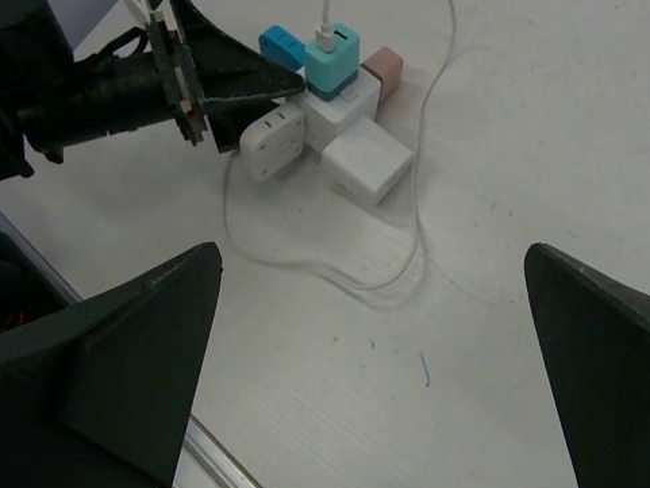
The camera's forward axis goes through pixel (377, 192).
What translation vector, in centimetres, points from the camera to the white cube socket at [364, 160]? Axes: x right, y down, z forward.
(-1.0, -2.5, 41.8)
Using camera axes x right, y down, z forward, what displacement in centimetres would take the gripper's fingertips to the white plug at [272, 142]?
(-8.0, -5.6, 26.4)
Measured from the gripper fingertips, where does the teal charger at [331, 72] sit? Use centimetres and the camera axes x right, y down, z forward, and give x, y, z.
(-3.2, -10.6, 24.2)
